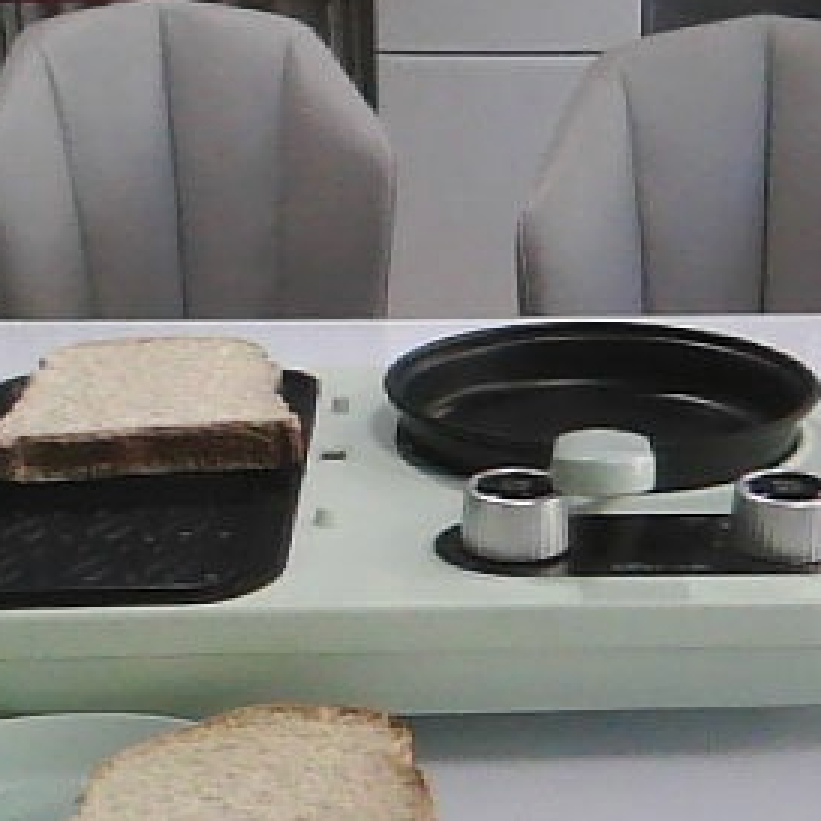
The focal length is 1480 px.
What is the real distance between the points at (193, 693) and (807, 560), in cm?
18.7
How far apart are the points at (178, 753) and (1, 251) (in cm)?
141.1
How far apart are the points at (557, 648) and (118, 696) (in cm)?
12.8
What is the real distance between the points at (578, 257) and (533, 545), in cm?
94.8
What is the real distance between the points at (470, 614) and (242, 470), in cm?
14.0
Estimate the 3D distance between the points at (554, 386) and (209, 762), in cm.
29.6
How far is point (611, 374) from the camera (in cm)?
63.9
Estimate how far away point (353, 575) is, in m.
0.45
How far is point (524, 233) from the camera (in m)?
1.32
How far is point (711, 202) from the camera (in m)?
1.40
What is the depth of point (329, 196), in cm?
176.2
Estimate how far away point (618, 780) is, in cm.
45.4
